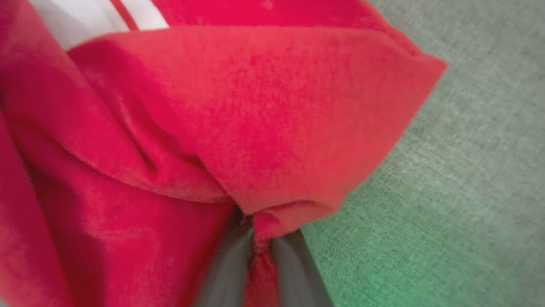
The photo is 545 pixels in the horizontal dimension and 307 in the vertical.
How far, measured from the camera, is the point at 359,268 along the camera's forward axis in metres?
0.09

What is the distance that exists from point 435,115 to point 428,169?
0.062 feet

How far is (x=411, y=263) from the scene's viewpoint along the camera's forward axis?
0.283ft

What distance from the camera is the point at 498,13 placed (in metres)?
0.09

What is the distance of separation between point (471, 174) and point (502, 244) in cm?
2.6

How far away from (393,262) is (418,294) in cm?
1.4

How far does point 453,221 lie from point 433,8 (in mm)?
75

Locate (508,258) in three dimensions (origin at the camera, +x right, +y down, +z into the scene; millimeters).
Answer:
(81, 36, 84)

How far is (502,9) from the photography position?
0.09m

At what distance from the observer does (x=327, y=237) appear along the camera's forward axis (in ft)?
0.29

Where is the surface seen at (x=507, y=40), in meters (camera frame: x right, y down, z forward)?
(0.083, -0.040, 0.085)

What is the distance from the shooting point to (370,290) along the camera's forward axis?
0.287 ft

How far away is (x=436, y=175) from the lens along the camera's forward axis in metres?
0.09

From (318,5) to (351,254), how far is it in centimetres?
8.9

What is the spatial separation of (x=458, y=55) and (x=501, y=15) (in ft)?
0.07

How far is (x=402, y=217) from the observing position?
86mm

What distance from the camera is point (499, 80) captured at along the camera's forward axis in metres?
0.09

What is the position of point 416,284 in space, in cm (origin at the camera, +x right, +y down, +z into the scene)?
(5.0, 4.6, 8.6)
